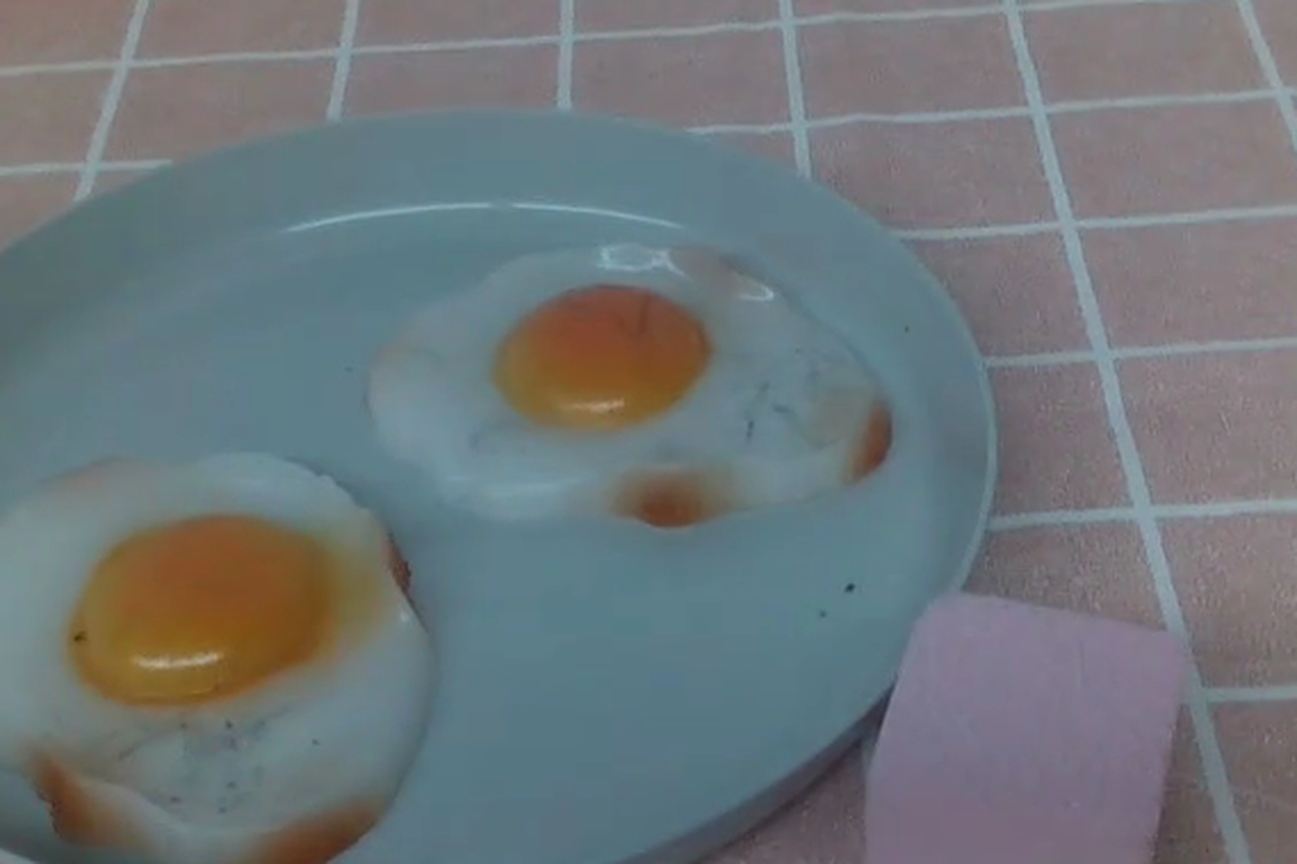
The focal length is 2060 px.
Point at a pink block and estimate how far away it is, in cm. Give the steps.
Pixel: (1022, 780)
Opposite edges: (866, 764), (1159, 822)
Apparent size = √((1159 - 866)² + (822 - 764)²) = 299 px
Actual size ≈ 3.5 cm
Depth = focal length · actual size / apparent size = 2060 · 3.5 / 299 = 24.1 cm
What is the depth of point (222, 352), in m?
0.361
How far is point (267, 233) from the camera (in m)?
0.386
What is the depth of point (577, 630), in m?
0.312
